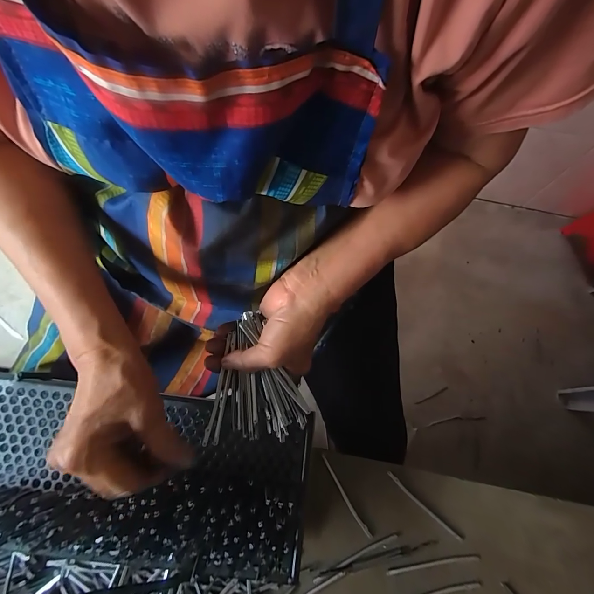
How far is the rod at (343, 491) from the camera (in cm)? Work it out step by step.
Endpoints: (321, 456), (371, 539)
Real span: about 11.6 cm
Apparent span = sqrt((371 - 321)^2 + (539 - 456)^2) = 97 px
Focal length: about 330 px
Distance from the camera = focal length * real span / apparent span = 330 * 11.6 / 97 = 39.5 cm
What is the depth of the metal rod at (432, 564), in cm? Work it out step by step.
Endpoints: (386, 572), (479, 555)
Real span: about 10.8 cm
Apparent span = sqrt((479 - 386)^2 + (572 - 555)^2) = 95 px
Distance from the camera = focal length * real span / apparent span = 330 * 10.8 / 95 = 37.5 cm
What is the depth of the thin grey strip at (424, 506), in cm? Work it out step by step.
Endpoints: (387, 473), (462, 541)
Real span: about 12.1 cm
Apparent span = sqrt((462 - 387)^2 + (541 - 473)^2) = 101 px
Distance from the camera = focal length * real span / apparent span = 330 * 12.1 / 101 = 39.5 cm
